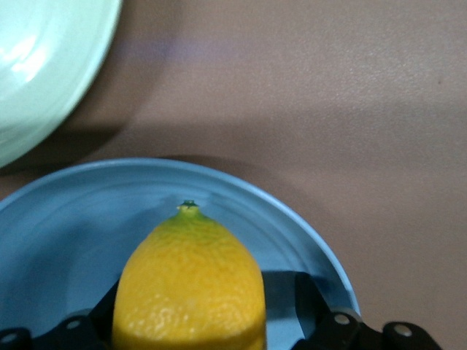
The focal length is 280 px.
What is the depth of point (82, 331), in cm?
9.9
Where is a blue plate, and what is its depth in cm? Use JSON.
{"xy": [65, 218], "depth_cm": 13.8}
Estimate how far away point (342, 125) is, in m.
0.130
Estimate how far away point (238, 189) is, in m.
0.133
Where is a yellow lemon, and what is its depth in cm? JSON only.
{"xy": [190, 277], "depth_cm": 10.0}
